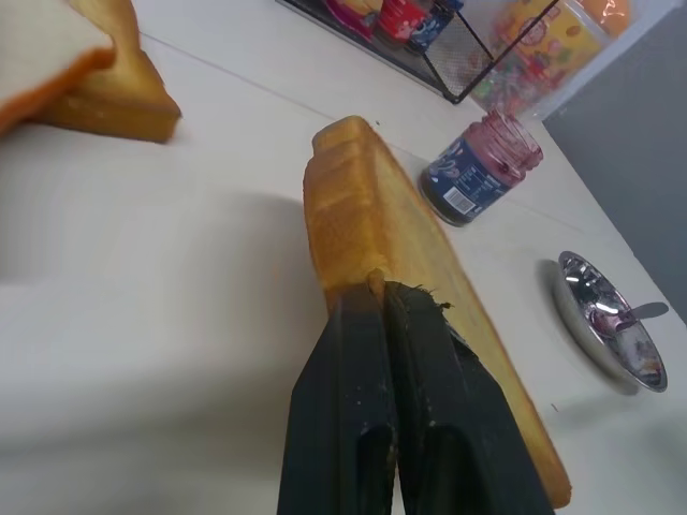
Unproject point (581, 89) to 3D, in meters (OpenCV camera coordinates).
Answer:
(0.504, -0.363, 0.897)

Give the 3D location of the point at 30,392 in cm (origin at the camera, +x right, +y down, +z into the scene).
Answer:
(-8.6, 3.7, 11.5)

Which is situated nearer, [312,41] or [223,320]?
[223,320]

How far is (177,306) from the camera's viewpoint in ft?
0.51

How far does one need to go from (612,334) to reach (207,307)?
39.5 centimetres

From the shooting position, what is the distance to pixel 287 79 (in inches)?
12.28

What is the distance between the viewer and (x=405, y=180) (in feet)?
0.60

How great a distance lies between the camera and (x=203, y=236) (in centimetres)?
18.2

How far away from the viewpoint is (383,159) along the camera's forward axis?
16.2 centimetres

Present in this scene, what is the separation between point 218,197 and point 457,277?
116mm

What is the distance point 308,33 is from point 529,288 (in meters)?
0.30

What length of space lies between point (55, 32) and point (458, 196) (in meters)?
0.26

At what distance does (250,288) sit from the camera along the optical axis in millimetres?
182

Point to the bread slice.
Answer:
(359, 215)

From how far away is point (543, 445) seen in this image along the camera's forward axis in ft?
0.46

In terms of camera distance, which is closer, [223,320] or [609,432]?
[223,320]

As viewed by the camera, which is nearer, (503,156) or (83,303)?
(83,303)

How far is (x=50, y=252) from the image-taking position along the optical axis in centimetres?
13.9

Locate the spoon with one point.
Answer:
(646, 311)
